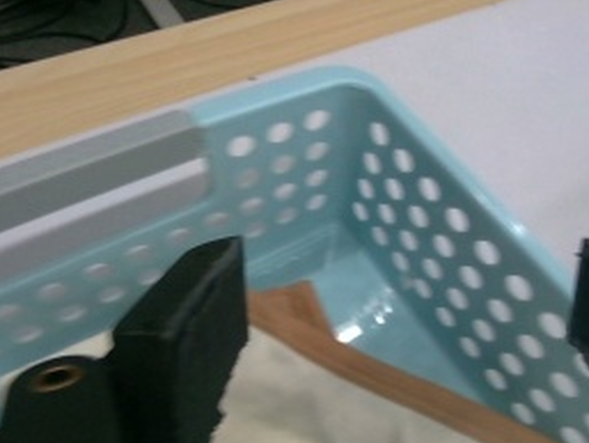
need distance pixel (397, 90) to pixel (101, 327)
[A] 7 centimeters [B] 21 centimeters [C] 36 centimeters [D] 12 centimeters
B
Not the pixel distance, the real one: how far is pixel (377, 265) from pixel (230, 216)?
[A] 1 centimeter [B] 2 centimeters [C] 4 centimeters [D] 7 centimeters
D
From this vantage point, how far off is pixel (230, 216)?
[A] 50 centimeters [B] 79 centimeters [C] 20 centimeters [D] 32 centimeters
C
